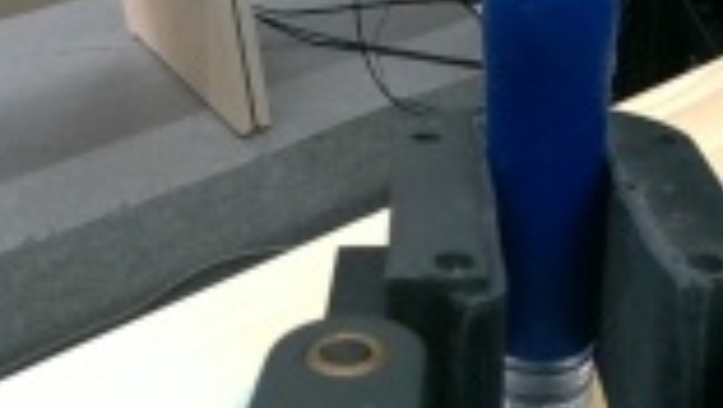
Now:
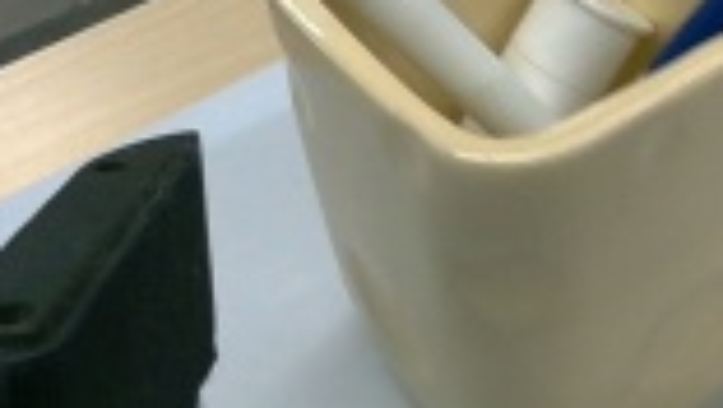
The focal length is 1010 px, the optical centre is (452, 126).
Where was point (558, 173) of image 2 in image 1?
out of view
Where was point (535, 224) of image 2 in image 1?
out of view
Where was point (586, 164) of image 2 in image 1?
out of view
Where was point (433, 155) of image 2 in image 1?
out of view
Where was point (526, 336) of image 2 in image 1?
out of view
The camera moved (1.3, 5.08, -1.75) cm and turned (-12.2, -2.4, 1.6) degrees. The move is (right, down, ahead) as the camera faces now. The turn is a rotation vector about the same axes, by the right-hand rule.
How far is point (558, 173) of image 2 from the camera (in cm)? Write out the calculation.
Match in image 1: out of view, so can't triangulate
Depth: about 14.6 cm
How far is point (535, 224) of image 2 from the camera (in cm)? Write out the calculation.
Match in image 1: out of view, so can't triangulate
Depth: about 15.3 cm
